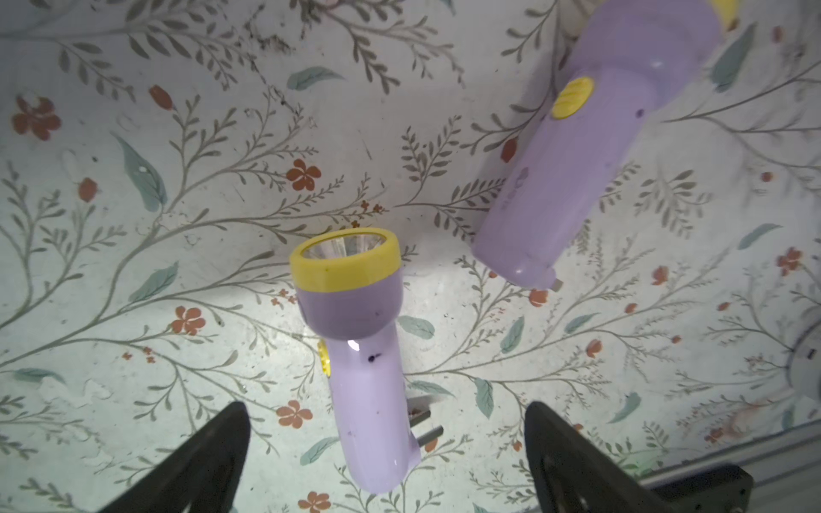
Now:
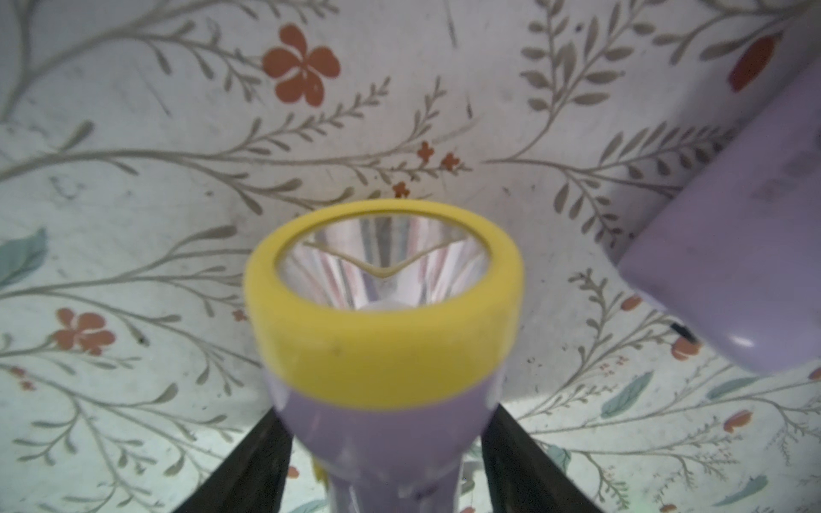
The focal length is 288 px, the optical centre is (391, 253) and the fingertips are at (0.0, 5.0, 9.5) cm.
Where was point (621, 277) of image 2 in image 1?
[476, 256]
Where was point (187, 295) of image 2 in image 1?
[247, 292]
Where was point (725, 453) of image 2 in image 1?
[597, 375]
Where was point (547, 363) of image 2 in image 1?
[456, 316]
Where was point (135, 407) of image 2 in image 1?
[211, 370]
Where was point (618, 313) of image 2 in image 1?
[489, 280]
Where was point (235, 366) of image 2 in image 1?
[272, 335]
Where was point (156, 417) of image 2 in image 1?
[223, 376]
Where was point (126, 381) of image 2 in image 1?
[208, 351]
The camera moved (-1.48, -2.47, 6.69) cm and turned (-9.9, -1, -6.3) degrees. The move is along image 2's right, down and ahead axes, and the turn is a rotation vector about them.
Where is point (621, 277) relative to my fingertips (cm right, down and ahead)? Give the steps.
Match in image 1: (476, 256)
Lens distortion: small
With the camera's turn undone = (476, 256) rotated by (9.9, 1, 6.3) degrees = (484, 216)
Shift in x = 484 - 621 = -137 px
Pixels from centre = 484 - 391 = 93 px
Depth = (focal length * move right - pixels from centre * move ahead) / shift = (288 * (-1.48) - 93 * 6.69) / (-137) = (-426.24 - 622.17) / (-137) = -1048.41 / (-137) = 7.7 cm
Right of the camera = (x - centre x) * depth / focal length = (621 - 391) * 7.7 / 288 = 6.1 cm
Down from the camera = (y - centre y) * depth / focal length = (277 - 253) * 7.7 / 288 = 0.6 cm
Offset = (right, down, depth) - fingertips = (6.1, 0.6, 7.7) - (0.0, 5.0, 9.5) = (6.1, -4.4, -1.8) cm
Between the fingers? no
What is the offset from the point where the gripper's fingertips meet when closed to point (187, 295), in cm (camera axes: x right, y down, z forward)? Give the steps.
Match in image 1: (247, 292)
Lens distortion: small
With the camera's turn undone = (247, 292) rotated by (9.9, 1, 6.3) degrees = (253, 226)
Shift in y = 226 - 295 = -69 px
Pixels from centre = 226 - 253 = -27 px
Depth = (focal length * move down - pixels from centre * move ahead) / shift = (288 * (-2.47) - (-27) * 6.69) / (-69) = (-711.36 - (-180.63)) / (-69) = -530.73 / (-69) = 7.7 cm
Right of the camera = (x - centre x) * depth / focal length = (187 - 391) * 7.7 / 288 = -5.5 cm
Down from the camera = (y - centre y) * depth / focal length = (295 - 253) * 7.7 / 288 = 1.1 cm
Offset = (right, down, depth) - fingertips = (-5.5, 1.1, 7.7) - (0.0, 5.0, 9.5) = (-5.5, -3.9, -1.8) cm
Between the fingers? no
